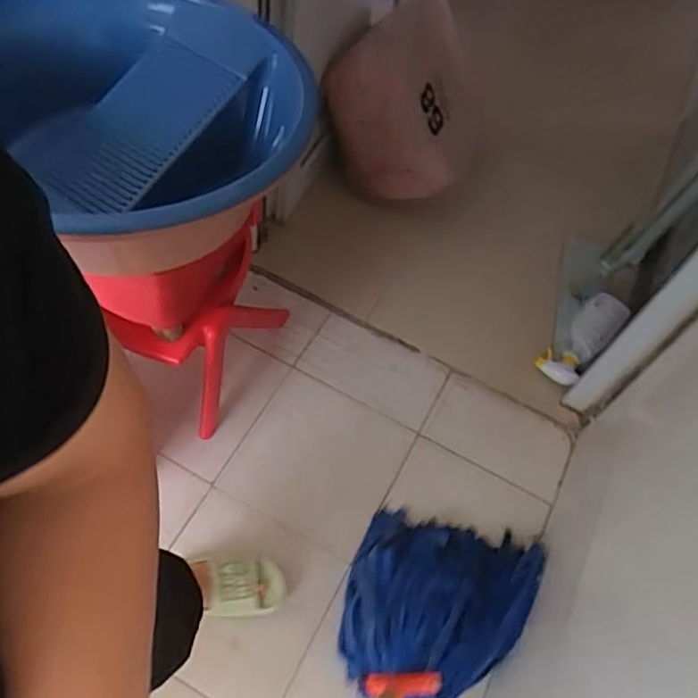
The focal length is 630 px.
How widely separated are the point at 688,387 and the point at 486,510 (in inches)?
17.19

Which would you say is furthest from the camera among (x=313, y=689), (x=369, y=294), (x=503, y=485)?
(x=369, y=294)

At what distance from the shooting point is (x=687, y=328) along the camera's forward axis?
1.056 metres

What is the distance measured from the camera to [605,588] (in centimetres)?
111.0

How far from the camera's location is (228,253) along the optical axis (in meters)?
1.043

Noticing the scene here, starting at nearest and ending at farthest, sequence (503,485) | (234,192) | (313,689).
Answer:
(234,192)
(313,689)
(503,485)

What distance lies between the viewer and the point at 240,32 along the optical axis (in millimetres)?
896

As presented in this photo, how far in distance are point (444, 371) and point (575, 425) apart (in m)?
0.300

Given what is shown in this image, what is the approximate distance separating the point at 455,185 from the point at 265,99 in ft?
2.601

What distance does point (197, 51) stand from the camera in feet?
2.813

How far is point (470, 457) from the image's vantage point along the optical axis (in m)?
1.306

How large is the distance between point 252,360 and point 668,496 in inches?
33.81

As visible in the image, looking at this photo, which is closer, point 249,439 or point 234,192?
point 234,192

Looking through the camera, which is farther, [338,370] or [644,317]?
[338,370]

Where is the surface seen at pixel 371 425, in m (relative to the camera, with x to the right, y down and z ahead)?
(0.048, 0.160, 1.316)

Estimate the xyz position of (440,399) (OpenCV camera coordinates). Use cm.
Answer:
(19.7, 10.9, 135.2)

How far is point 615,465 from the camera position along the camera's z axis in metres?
1.250

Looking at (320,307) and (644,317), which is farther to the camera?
(320,307)

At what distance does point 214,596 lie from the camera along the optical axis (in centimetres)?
105.0

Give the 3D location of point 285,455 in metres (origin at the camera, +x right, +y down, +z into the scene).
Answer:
(-0.130, 0.217, 1.274)

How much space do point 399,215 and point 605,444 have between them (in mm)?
751

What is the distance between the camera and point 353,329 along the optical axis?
4.634ft

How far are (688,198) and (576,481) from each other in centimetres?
59.1
